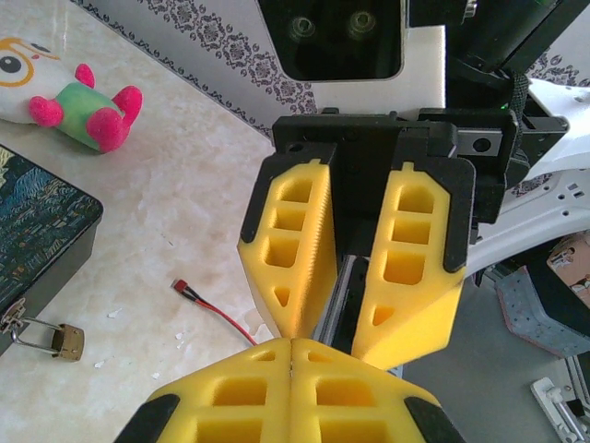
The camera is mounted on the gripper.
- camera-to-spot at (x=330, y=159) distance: 13.3 centimetres
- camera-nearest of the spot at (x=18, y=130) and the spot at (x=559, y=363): the spot at (x=18, y=130)
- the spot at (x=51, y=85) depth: 42.9 centimetres
